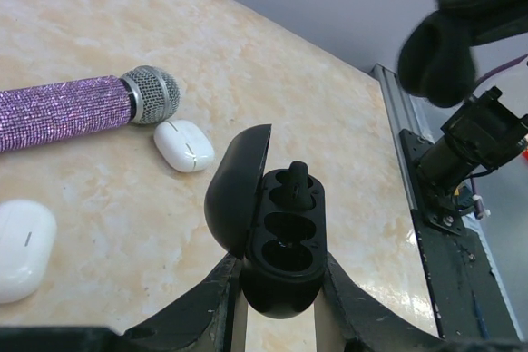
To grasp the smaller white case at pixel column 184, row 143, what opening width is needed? 0.055 m
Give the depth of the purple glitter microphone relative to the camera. 0.259 m
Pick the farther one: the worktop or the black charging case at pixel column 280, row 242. The worktop
